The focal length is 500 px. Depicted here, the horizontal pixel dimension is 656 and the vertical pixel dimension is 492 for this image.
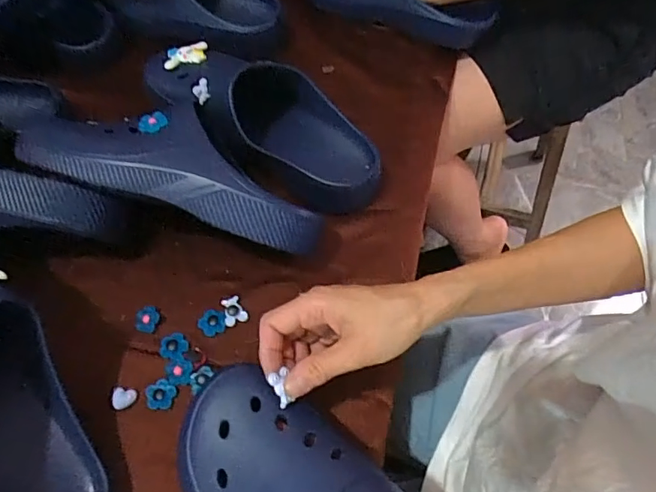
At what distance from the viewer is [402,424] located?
53.3cm

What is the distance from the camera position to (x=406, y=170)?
1.852 feet

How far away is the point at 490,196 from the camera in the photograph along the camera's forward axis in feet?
4.502

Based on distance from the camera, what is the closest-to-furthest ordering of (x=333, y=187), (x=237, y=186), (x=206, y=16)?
1. (x=237, y=186)
2. (x=333, y=187)
3. (x=206, y=16)

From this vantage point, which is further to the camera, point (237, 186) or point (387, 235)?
point (387, 235)

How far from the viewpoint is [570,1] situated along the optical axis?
610 mm

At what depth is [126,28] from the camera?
2.092 feet

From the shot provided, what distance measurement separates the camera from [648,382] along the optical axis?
0.266 meters

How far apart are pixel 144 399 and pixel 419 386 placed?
0.909 ft

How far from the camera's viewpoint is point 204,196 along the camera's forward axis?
0.423 m

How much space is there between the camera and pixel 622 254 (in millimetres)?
384

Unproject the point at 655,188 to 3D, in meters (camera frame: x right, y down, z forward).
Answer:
(0.233, -0.041, 0.355)

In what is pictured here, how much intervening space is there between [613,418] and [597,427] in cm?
1.6

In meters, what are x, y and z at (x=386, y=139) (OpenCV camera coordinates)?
(0.069, -0.126, 0.593)

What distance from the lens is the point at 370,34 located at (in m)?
0.677

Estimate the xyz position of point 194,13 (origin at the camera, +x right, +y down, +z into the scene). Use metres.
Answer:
(-0.170, -0.295, 0.634)

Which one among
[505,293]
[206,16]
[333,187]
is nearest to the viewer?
[505,293]

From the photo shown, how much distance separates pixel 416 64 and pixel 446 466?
492 mm

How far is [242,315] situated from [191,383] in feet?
0.245

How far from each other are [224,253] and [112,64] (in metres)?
0.326

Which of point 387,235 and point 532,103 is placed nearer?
point 387,235

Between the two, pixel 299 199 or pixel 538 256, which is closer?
pixel 538 256

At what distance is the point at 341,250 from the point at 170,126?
7.83 inches
